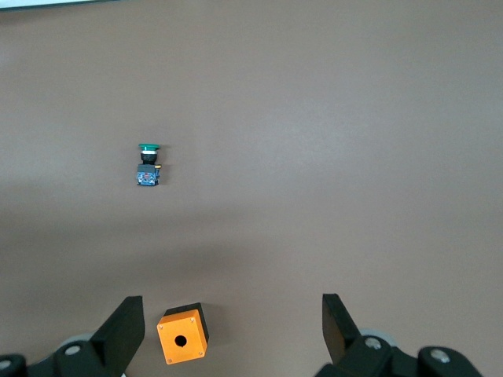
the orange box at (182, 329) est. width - 8.8 centimeters.
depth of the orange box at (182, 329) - 55.2 centimeters.
